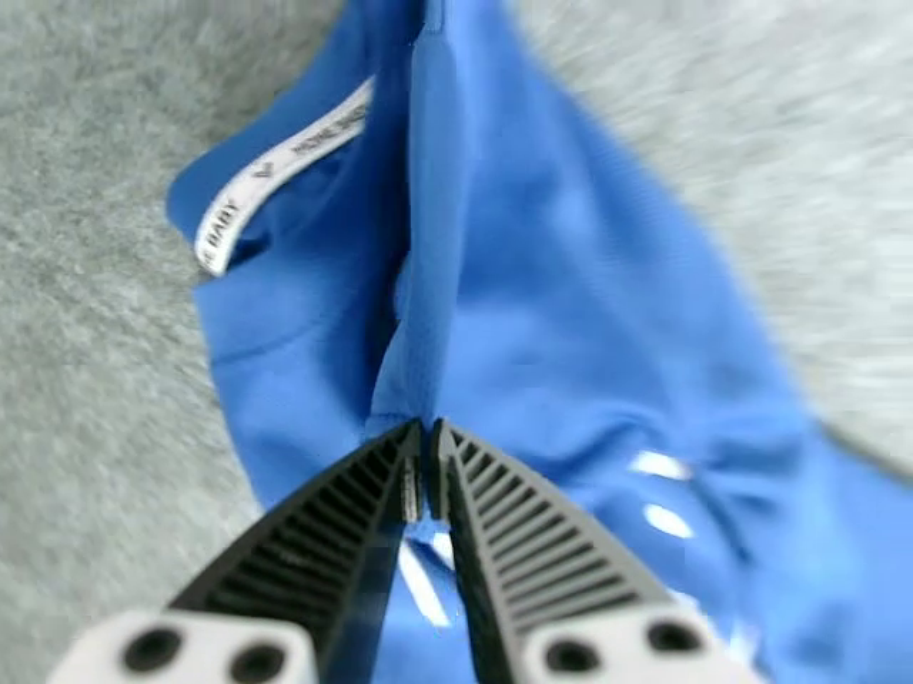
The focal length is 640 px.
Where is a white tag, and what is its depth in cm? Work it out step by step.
Location: (238, 200)
Opposite edges: (197, 257), (371, 79)
Apparent span = sqrt((371 - 197)^2 + (257 - 79)^2) = 249 px
True span ≈ 7.0 cm
Distance = focal length * true span / apparent span = 640 * 7.0 / 249 = 18.0 cm
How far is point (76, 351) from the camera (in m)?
0.19
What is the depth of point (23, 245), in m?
0.18
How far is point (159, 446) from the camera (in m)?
0.19
